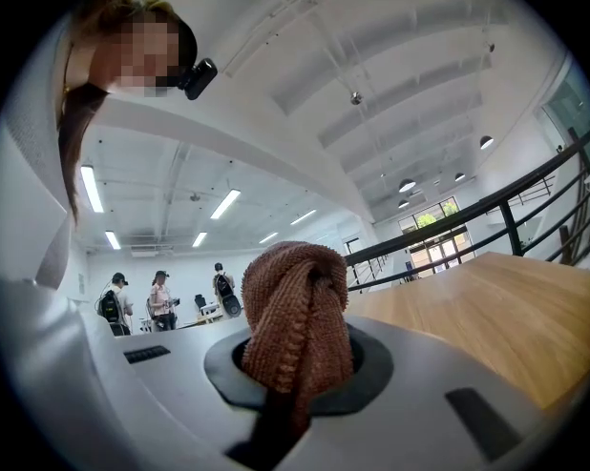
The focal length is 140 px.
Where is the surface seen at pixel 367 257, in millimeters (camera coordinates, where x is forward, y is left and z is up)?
(908, -487, -152)

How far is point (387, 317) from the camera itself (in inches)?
17.60

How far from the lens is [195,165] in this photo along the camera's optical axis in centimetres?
274.3

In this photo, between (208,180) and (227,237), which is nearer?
(208,180)

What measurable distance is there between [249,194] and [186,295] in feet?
16.06

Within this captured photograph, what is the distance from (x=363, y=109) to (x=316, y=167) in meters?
1.96

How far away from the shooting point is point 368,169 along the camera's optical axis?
457.4 centimetres

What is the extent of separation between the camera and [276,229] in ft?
23.31

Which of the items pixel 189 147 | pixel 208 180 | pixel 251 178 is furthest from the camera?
pixel 251 178

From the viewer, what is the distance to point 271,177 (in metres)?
4.08

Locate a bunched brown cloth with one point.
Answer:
(298, 315)

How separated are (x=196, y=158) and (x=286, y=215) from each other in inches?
176.19

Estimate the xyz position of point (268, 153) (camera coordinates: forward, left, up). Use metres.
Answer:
(1.388, 0.278, 0.853)

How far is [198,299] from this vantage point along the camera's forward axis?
5.18m

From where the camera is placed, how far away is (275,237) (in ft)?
22.70

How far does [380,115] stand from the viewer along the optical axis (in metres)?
2.55

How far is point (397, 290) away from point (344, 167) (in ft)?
15.60

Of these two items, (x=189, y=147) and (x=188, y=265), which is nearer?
(x=189, y=147)
